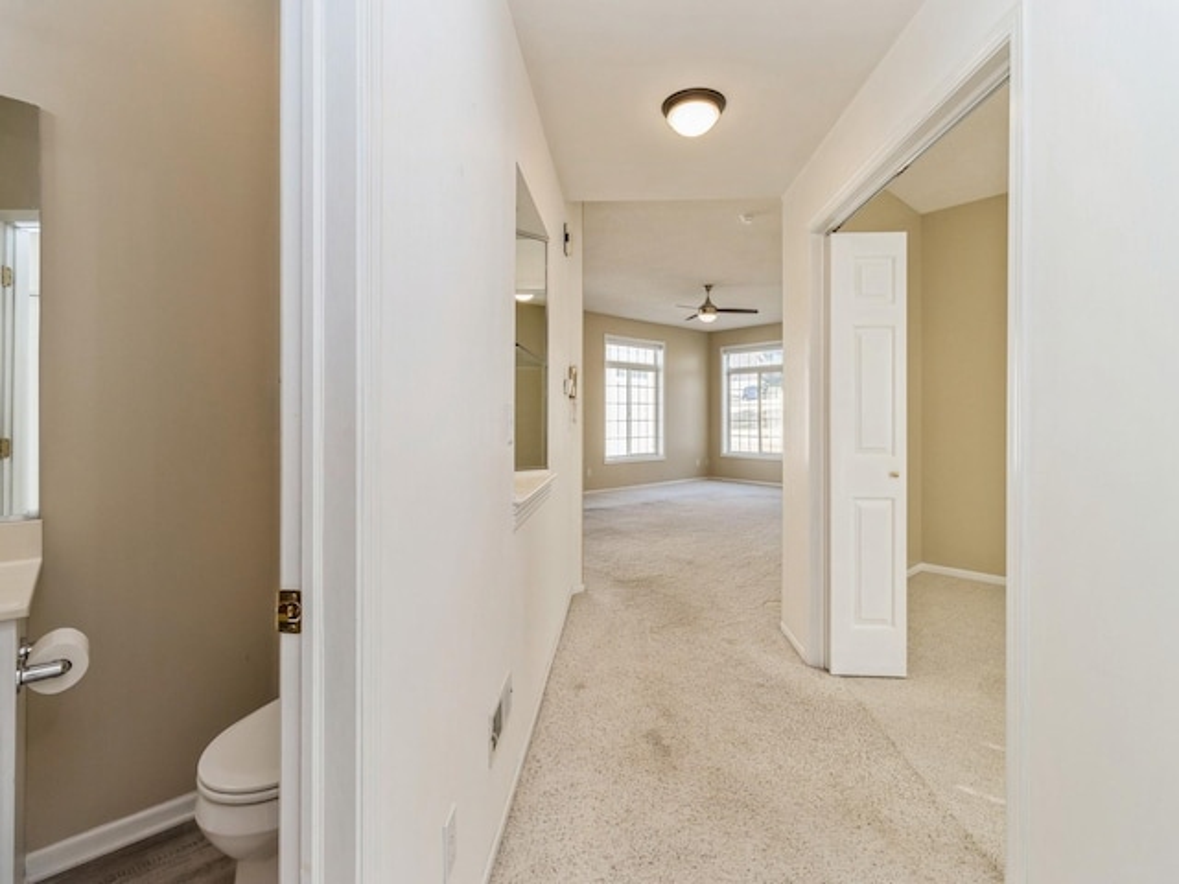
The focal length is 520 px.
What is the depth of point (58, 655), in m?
1.021
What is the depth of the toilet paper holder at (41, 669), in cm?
96.5
